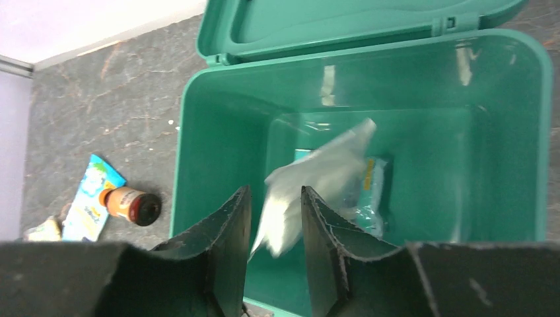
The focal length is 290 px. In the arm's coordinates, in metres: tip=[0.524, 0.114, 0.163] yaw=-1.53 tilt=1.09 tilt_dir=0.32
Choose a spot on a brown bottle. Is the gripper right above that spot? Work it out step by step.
Brown bottle: at (131, 204)
Going straight down, the gripper lands at: (348, 194)
Gap right in the image ≈ -0.275 m
Gap up in the image ≈ -0.011 m
Image right, in the arm's axes = (cos(yaw), sin(yaw)) = (cos(-1.53), sin(-1.53)) = (0.041, -0.999)
Image up, in the arm's axes = (-sin(yaw), cos(yaw)) = (0.999, 0.041)
Move = gap right · image right + gap up · image up = -0.275 · (0.041, -0.999) + (-0.011) · (0.999, 0.041) = (-0.022, 0.274) m
Target = tip + move = (0.524, 0.114) + (-0.022, 0.274) = (0.502, 0.388) m
Length of the move = √((-0.022)² + 0.274²) = 0.275 m
Lined up (within 0.02 m)? 0.275 ≥ 0.02, so no
